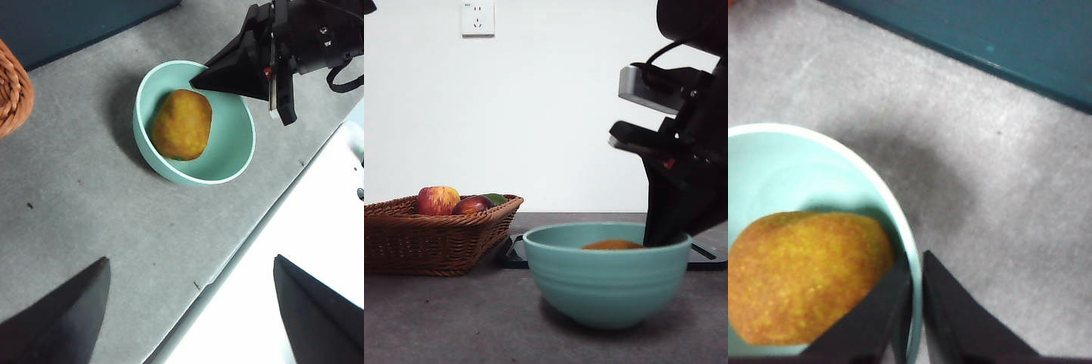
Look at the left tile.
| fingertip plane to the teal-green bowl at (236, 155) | 0.217 meters |
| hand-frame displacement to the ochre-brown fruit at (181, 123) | left 0.011 meters, up 0.011 meters, forward 0.207 meters |
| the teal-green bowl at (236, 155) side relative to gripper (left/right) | right |
